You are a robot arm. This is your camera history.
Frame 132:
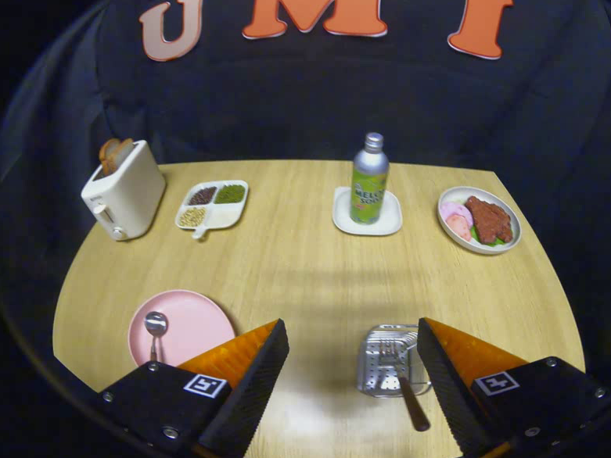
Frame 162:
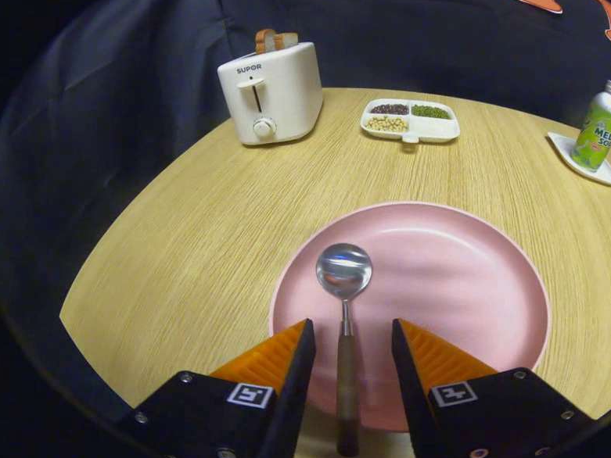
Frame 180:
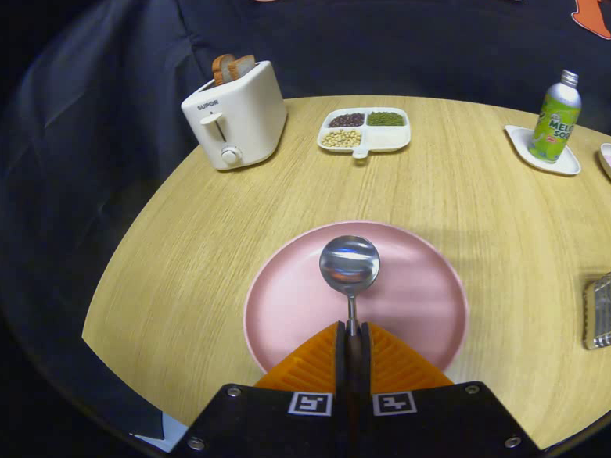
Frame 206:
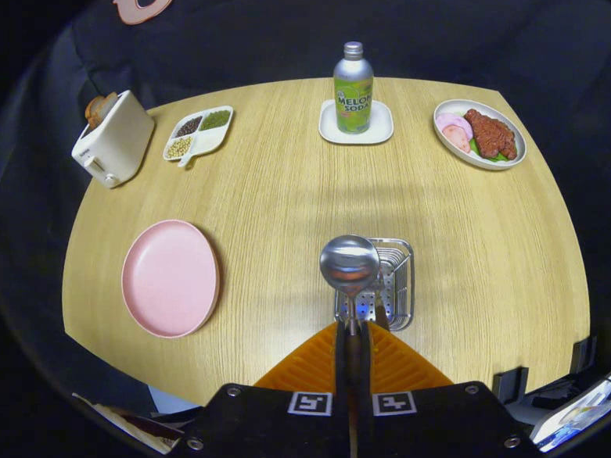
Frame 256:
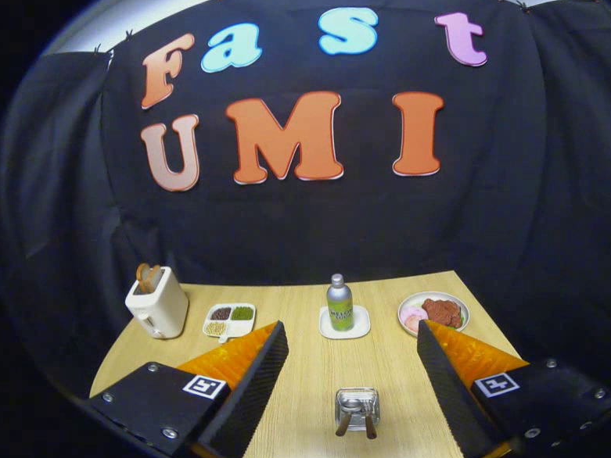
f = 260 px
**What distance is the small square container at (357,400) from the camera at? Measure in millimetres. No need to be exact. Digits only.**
325

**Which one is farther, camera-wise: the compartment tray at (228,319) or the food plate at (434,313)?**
compartment tray

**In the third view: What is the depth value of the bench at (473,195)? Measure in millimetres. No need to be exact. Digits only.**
279

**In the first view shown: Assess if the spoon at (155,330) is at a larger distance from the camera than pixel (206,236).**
no

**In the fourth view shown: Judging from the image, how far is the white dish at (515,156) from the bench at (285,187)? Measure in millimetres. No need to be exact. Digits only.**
414

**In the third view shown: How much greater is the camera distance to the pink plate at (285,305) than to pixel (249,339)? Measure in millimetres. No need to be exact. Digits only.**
34

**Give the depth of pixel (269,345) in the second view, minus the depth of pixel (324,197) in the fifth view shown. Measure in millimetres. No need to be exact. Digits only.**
-673

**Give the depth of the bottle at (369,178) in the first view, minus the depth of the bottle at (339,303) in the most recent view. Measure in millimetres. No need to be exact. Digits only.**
-173

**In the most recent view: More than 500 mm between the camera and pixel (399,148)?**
yes

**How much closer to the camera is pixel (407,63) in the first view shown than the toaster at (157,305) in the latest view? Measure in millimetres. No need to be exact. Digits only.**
117

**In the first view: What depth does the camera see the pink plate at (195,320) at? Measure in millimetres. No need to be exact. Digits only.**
355

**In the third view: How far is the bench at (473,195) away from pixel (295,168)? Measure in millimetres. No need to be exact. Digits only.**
270

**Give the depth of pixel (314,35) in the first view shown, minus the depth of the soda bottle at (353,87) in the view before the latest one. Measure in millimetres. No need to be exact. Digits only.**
127

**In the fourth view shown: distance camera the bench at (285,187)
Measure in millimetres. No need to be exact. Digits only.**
398

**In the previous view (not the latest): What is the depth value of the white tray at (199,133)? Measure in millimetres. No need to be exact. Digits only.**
478

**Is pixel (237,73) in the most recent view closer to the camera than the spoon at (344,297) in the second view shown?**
no

